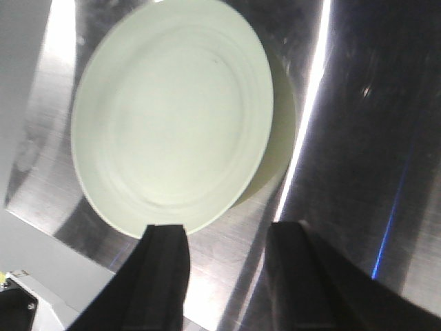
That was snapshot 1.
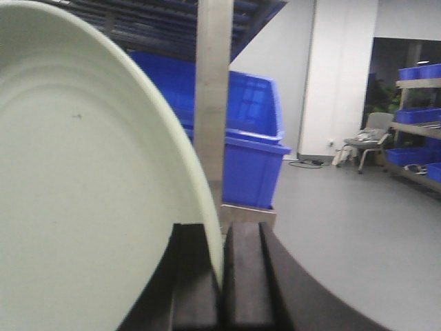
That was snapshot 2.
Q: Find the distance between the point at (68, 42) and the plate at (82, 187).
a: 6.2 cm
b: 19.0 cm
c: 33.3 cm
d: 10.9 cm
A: a
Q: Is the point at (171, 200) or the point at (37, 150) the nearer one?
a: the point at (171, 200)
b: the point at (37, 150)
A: a
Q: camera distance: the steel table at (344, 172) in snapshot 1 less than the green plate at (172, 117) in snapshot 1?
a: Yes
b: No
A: a
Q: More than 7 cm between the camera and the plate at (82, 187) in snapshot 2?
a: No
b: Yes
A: b
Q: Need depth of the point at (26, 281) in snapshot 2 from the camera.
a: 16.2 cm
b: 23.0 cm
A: a
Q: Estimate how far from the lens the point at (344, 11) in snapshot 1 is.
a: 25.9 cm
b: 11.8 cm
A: a
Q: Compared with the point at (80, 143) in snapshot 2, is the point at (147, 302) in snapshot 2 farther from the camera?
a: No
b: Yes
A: a
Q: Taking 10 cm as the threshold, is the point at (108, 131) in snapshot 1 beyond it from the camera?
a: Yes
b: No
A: a
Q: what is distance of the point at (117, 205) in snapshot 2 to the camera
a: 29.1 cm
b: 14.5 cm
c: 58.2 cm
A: b
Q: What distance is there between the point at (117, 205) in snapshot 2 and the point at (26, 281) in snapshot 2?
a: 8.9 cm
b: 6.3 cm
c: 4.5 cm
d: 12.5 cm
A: b
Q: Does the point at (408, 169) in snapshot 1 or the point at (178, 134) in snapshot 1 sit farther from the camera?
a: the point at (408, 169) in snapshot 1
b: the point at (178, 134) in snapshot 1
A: b
